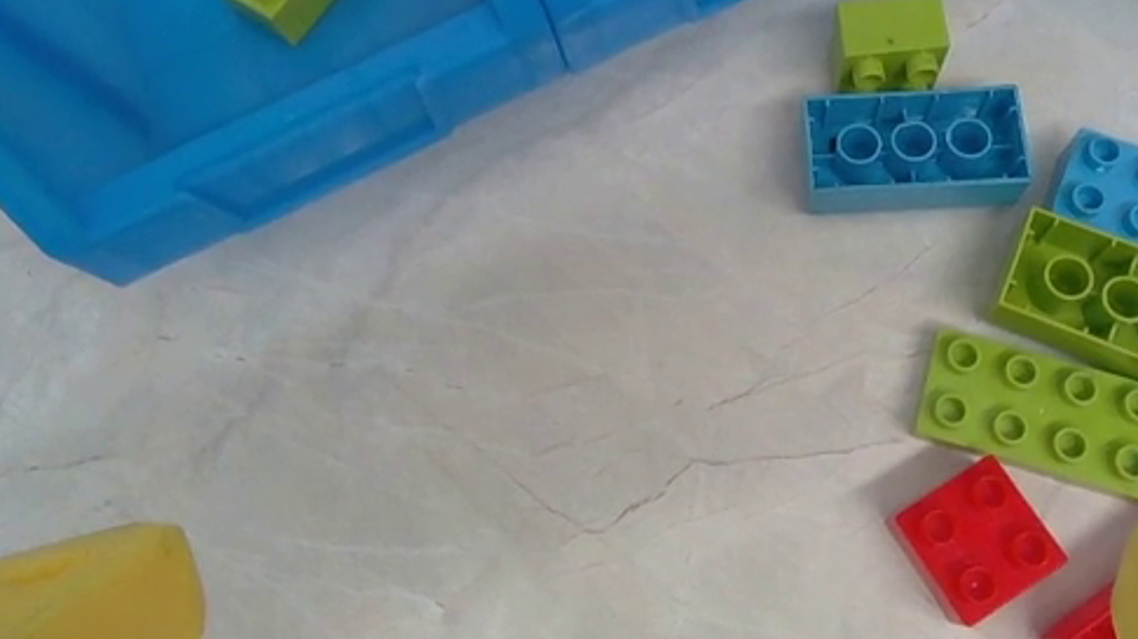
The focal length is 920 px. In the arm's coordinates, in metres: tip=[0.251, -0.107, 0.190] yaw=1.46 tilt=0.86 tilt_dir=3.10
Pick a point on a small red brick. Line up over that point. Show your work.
Small red brick: pixel (979, 539)
Going straight down, the gripper lands at: (706, 599)
Offset right in the image: about 0.071 m
Offset up in the image: about 0.013 m
Image right, in the arm's axes = (cos(yaw), sin(yaw)) = (cos(1.46), sin(1.46)) = (0.111, 0.994)
Image up, in the arm's axes = (-sin(yaw), cos(yaw)) = (-0.994, 0.111)
Move = offset right * image right + offset up * image up = 0.071 * (0.111, 0.994) + 0.013 * (-0.994, 0.111) = (-0.005, 0.072) m
New position = tip + move = (0.251, -0.107) + (-0.005, 0.072) = (0.246, -0.035) m
Distance to move = sqrt((-0.005)^2 + 0.072^2) = 0.072 m
Already lined up (within 0.02 m)? 0.072 >= 0.02, so no
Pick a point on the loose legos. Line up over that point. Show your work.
Loose legos: pixel (1108, 293)
Going straight down, the gripper lands at: (706, 599)
Offset right in the image: about 0.116 m
Offset up in the image: about 0.077 m
Image right, in the arm's axes = (cos(yaw), sin(yaw)) = (cos(1.46), sin(1.46)) = (0.111, 0.994)
Image up, in the arm's axes = (-sin(yaw), cos(yaw)) = (-0.994, 0.111)
Move = offset right * image right + offset up * image up = 0.116 * (0.111, 0.994) + 0.077 * (-0.994, 0.111) = (-0.064, 0.124) m
New position = tip + move = (0.251, -0.107) + (-0.064, 0.124) = (0.187, 0.017) m
Distance to move = sqrt((-0.064)^2 + 0.124^2) = 0.140 m
Already lined up (within 0.02 m)? 0.140 >= 0.02, so no
